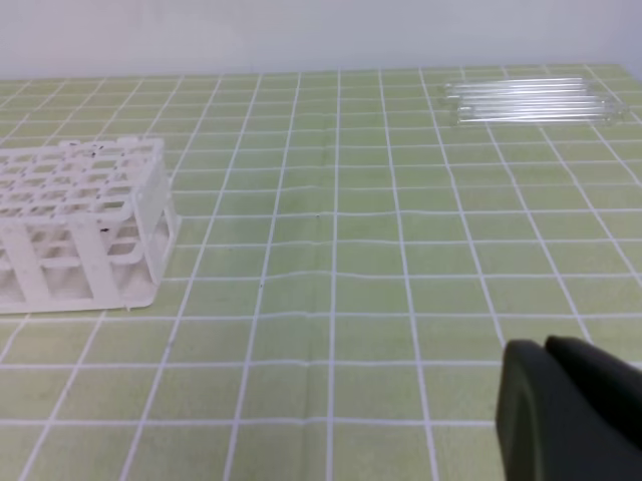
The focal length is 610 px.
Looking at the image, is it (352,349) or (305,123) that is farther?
(305,123)

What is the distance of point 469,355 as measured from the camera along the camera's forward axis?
334mm

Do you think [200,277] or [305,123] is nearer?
[200,277]

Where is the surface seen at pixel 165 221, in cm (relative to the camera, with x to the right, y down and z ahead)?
(-10.3, -2.5, 43.2)

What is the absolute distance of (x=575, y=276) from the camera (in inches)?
15.28

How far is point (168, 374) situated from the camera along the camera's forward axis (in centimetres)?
33.0

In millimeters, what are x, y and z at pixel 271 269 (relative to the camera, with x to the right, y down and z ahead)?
(-26, 7, 407)

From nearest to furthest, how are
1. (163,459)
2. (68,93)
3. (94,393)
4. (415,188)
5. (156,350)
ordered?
(163,459), (94,393), (156,350), (415,188), (68,93)

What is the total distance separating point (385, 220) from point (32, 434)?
269 mm

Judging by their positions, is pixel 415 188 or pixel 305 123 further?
pixel 305 123

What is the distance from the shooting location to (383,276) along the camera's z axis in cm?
39.6

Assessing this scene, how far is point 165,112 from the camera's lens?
64.5 cm

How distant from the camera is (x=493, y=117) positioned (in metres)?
0.60

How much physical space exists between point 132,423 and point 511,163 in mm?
371

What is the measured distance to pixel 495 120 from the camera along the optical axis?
0.59 m

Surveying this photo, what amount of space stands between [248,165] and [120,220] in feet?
0.69

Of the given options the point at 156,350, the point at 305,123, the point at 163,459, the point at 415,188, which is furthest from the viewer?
the point at 305,123

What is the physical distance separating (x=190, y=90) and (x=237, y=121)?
114 millimetres

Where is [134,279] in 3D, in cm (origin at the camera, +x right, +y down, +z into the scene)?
(-11.0, 1.3, 38.3)

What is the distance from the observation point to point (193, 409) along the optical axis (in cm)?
31.0

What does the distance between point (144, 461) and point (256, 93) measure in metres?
0.48

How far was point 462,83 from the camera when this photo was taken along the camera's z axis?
26.76 inches

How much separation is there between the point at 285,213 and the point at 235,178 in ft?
0.25
